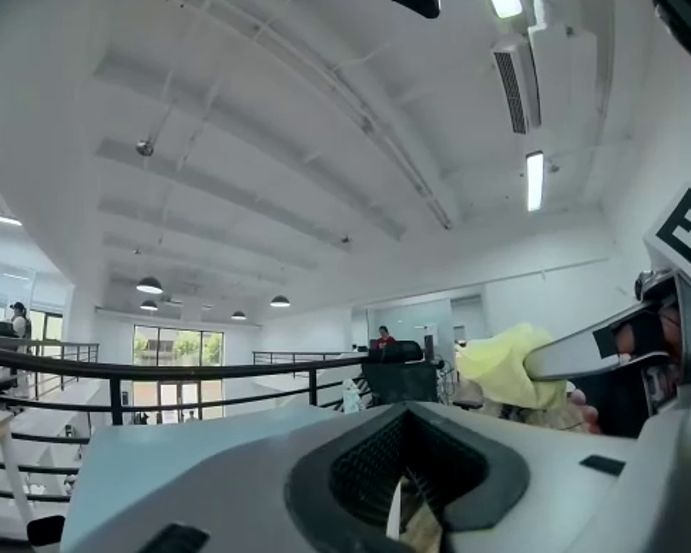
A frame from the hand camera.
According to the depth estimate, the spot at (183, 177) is 10.0 feet from the camera.
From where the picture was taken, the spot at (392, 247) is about 17.1 feet away.
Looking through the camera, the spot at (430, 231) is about 15.0 feet away.
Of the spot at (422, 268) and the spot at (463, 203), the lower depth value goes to the spot at (463, 203).
